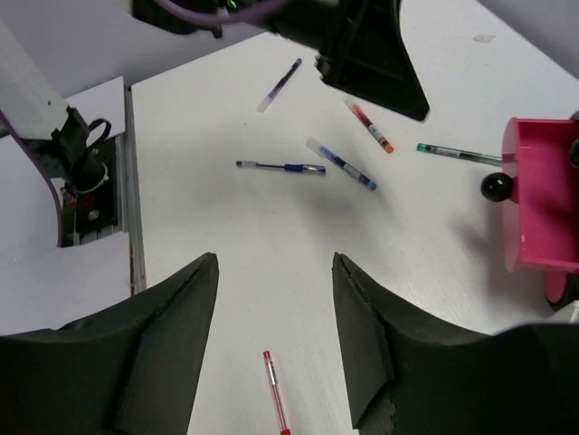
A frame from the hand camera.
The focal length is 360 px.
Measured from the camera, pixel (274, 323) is 43.6 centimetres away.
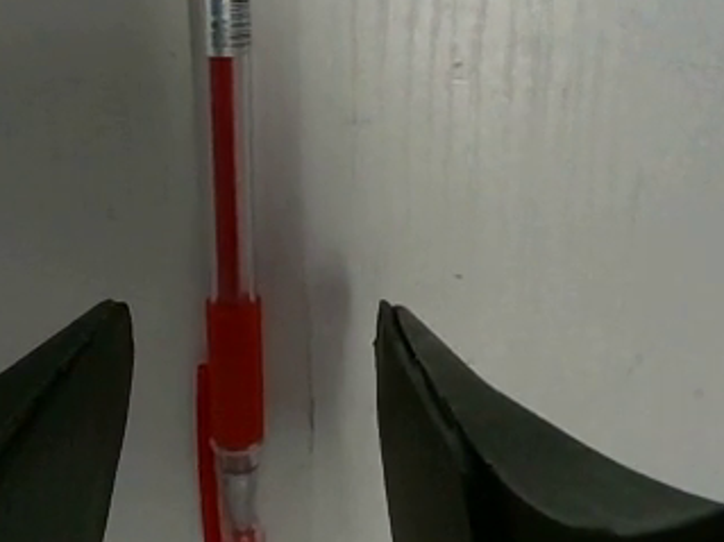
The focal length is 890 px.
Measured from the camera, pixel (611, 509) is 7.2 centimetres away.
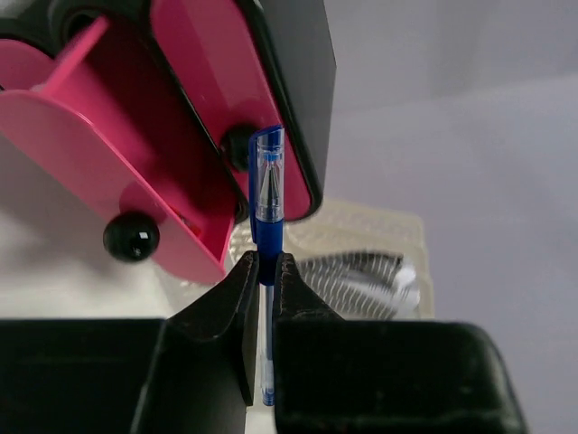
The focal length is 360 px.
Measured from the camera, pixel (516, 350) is 61.3 centimetres away.
